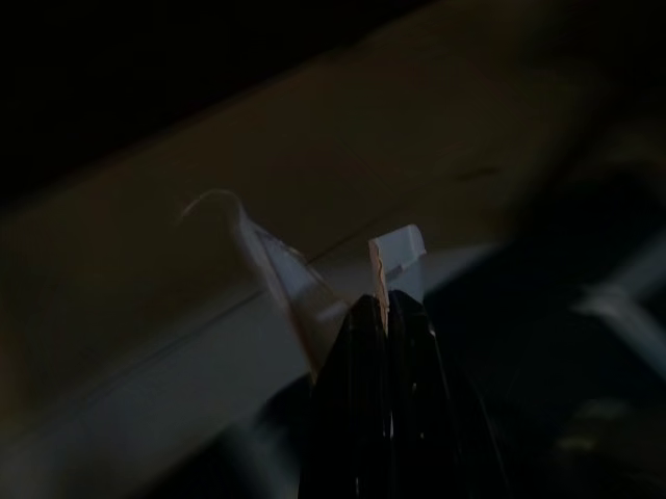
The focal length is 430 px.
**Which is at a greater distance from the camera, the thin white scrap seen at (398, 250) or the surface at (547, 146)?**
The surface at (547, 146).

**Which of the surface at (358, 315) and the surface at (380, 198) is at the greater distance from the camera?**
The surface at (380, 198).

**So how far away from us is the surface at (316, 324) in this picture? Use cm.**
13.4cm.

